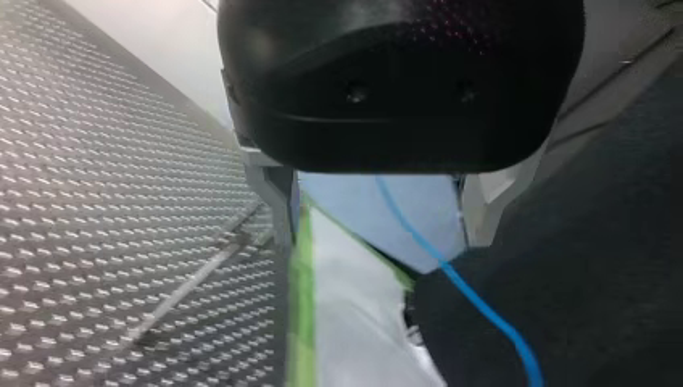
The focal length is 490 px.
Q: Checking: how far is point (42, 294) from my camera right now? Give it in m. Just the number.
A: 0.34
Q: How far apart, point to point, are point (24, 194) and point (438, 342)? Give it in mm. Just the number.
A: 661
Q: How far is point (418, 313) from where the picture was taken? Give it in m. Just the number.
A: 0.91
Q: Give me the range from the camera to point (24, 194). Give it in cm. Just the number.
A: 38
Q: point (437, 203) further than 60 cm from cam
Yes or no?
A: Yes.
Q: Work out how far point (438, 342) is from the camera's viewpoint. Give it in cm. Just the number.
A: 84
